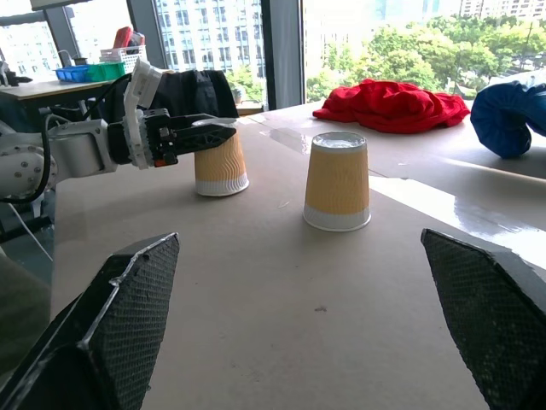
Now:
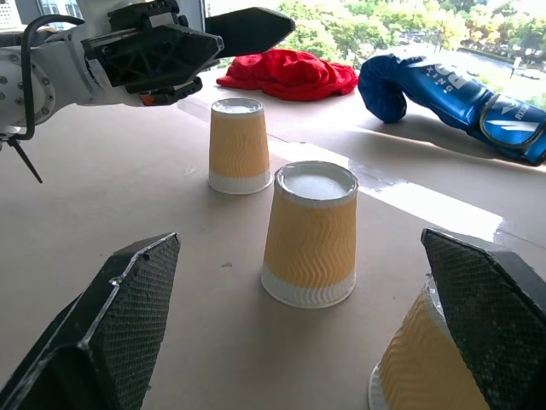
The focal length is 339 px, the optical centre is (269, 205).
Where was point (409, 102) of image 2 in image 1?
[534, 134]
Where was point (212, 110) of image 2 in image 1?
[313, 144]
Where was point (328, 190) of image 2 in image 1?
hidden
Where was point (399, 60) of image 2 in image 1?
[526, 88]
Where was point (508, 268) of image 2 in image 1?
on the gripper
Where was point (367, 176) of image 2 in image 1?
[482, 219]
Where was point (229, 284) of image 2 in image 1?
[324, 332]
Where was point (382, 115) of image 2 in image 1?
[500, 150]
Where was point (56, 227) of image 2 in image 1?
hidden
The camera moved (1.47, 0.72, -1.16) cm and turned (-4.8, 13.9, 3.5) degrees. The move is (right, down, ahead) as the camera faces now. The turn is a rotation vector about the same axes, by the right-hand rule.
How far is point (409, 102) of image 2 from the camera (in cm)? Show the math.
Same point in image 1: (534, 134)
Lens distortion: small
With the camera's turn undone = (534, 134) rotated by (4.8, -13.9, -3.5) degrees = (420, 104)
Parallax in x = 420 − 409 = 11 px
Pixels from centre = 420 − 269 = 151 px
Depth = (focal length × move right − pixels from centre × move ahead) / parallax = (339 × 1.47 − 151 × (-1.16)) / 11 = (498.33 − (-175.16)) / 11 = 673.49 / 11 = 61.2 cm
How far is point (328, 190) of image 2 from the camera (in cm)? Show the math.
Same point in image 1: hidden, so can't triangulate
Depth ≈ 21.6 cm
